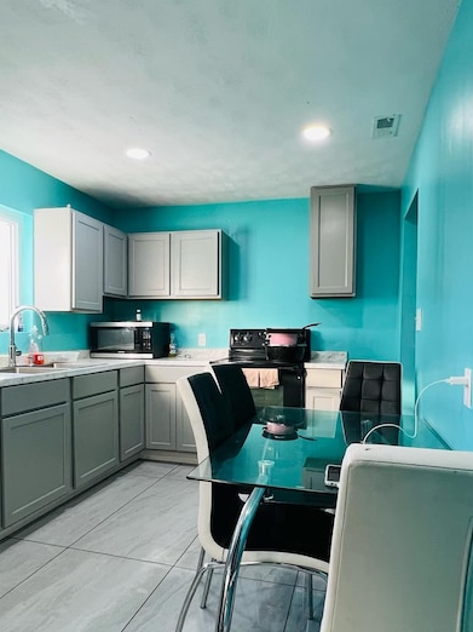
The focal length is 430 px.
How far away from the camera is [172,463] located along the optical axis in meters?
3.78

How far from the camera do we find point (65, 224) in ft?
11.6

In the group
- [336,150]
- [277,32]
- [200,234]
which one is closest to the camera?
[277,32]

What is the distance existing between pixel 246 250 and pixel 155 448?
2119 mm

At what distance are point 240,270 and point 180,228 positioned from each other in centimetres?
78

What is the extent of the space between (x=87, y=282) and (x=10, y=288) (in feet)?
2.01

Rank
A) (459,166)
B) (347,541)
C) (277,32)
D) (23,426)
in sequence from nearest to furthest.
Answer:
(347,541), (459,166), (277,32), (23,426)

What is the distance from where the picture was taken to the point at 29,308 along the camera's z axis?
3.02 metres

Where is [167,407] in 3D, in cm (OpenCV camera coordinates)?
(-62, 84, 382)

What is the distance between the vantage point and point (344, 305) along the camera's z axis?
4.16 metres

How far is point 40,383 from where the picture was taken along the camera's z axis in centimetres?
261

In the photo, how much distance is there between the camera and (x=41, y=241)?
3565 mm

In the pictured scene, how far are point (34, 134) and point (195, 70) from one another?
136cm

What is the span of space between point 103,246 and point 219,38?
2345mm

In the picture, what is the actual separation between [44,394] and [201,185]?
2.31 meters

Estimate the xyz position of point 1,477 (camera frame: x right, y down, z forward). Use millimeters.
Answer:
(-1284, 890, 2275)

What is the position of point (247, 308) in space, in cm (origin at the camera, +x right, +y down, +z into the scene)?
(11, -6, 435)

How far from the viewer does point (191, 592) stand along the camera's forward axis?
1448 mm

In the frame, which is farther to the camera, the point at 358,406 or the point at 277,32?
the point at 358,406

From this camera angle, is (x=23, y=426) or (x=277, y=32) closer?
(x=277, y=32)

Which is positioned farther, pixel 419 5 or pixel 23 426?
pixel 23 426

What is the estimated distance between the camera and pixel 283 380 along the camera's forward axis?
3691 mm

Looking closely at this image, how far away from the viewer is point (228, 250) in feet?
14.3
